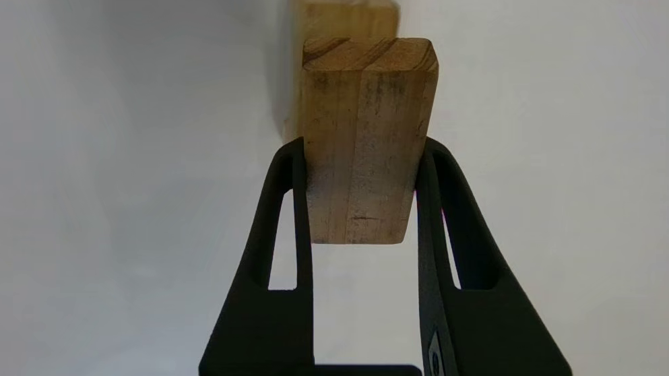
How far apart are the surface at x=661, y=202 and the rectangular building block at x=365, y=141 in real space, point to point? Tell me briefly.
From the surface at x=661, y=202 to the rectangular building block at x=365, y=141 it is 216 mm.

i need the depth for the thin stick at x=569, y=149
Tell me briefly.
This image doesn't seem to have a thin stick in it.

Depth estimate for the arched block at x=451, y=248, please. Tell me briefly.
I can't find the arched block in this picture.

